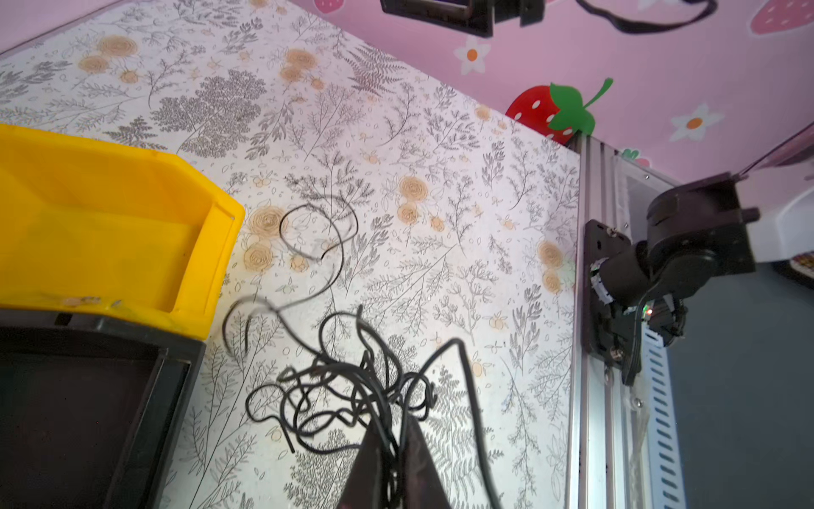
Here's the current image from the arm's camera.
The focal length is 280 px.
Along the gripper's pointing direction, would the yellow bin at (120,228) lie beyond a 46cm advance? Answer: nope
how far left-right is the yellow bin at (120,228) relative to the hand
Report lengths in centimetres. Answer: To line the gripper up with the yellow bin at (120,228), it needs to move 25cm to the left.
